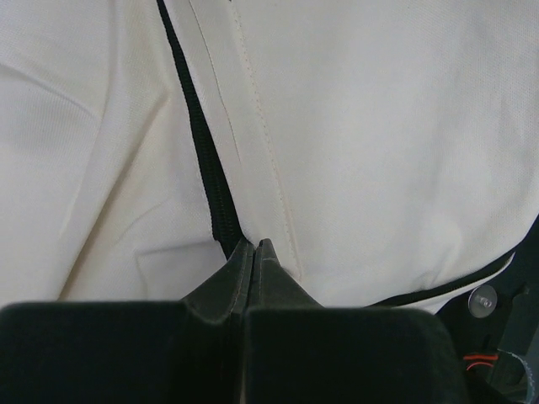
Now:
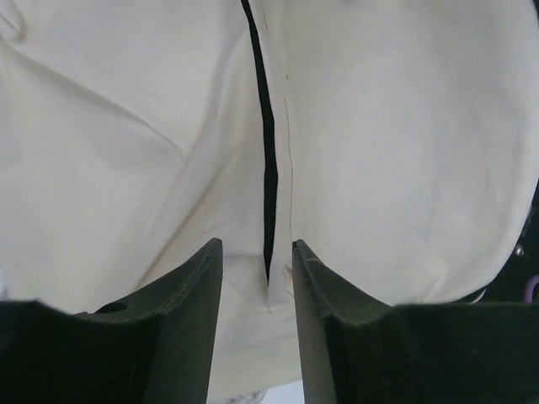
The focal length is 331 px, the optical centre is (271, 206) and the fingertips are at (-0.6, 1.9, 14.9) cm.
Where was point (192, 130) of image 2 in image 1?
[100, 81]
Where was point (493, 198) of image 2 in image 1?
[514, 134]
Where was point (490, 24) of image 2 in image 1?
out of view
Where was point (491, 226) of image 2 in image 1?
[515, 172]
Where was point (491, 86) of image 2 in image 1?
out of view
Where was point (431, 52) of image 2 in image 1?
out of view
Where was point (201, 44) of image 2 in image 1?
out of view
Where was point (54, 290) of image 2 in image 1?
out of view
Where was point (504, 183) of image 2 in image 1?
[527, 114]
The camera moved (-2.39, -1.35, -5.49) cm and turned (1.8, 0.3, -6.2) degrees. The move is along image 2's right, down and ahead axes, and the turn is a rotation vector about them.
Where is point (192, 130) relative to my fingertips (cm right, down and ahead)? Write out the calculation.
Same point in image 1: (100, 81)
Lens distortion: small
With the camera's turn undone = (100, 81) rotated by (-1.8, -0.3, 6.2) degrees = (114, 75)
Shift in x = 114 - 192 = -78 px
Pixels from centre = 114 - 271 = -157 px
Depth = (focal length * move right - pixels from centre * move ahead) / shift = (331 * (-2.39) - (-157) * (-5.49)) / (-78) = (-791.09 - 861.93) / (-78) = -1653.02 / (-78) = 21.2 cm
Right of the camera = (x - centre x) * depth / focal length = (192 - 271) * 21.2 / 331 = -5.1 cm
Down from the camera = (y - centre y) * depth / focal length = (130 - 206) * 21.2 / 331 = -4.9 cm
Offset = (right, down, depth) - fingertips = (-5.1, -4.9, 21.2) - (-0.6, 1.9, 14.9) = (-4.5, -6.8, 6.3) cm
Would closing now pinch that exact spot? no
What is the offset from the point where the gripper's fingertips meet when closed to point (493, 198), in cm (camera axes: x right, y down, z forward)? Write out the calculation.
Same point in image 1: (514, 134)
Lens distortion: small
With the camera's turn undone = (514, 134) rotated by (-1.8, -0.3, 6.2) degrees = (516, 171)
Shift in y = 171 - 198 = -27 px
Pixels from centre = 171 - 206 = -35 px
Depth = (focal length * move down - pixels from centre * move ahead) / shift = (331 * (-1.35) - (-35) * (-5.49)) / (-27) = (-446.85 - 192.15) / (-27) = -639 / (-27) = 23.7 cm
Right of the camera: about 16.1 cm
Down from the camera: about -0.6 cm
Offset = (right, down, depth) - fingertips = (16.1, -0.6, 23.7) - (-0.6, 1.9, 14.9) = (16.7, -2.5, 8.8) cm
Would closing now pinch that exact spot? no
